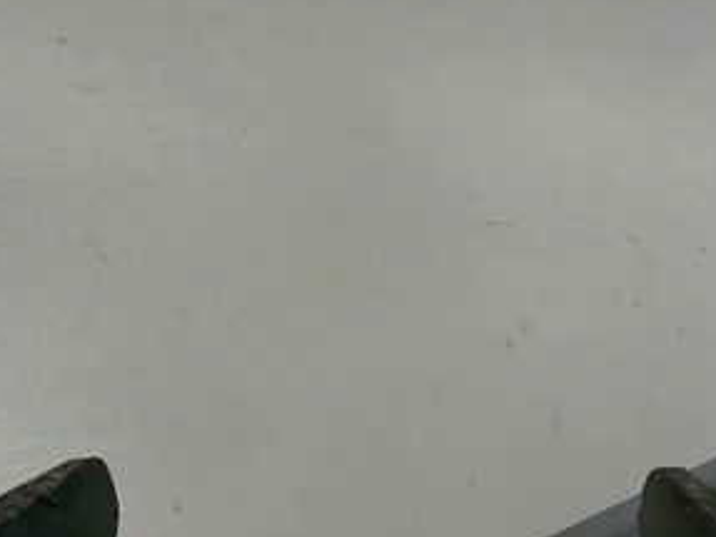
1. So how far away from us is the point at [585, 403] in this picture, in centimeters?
49.5 centimeters.
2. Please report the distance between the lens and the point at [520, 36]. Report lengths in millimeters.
474 millimeters.
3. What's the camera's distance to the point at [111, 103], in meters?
0.325 meters.
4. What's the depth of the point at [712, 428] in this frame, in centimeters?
58.9 centimeters.
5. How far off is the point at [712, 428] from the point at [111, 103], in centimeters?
42.6 centimeters.
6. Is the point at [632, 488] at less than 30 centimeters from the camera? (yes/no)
No.
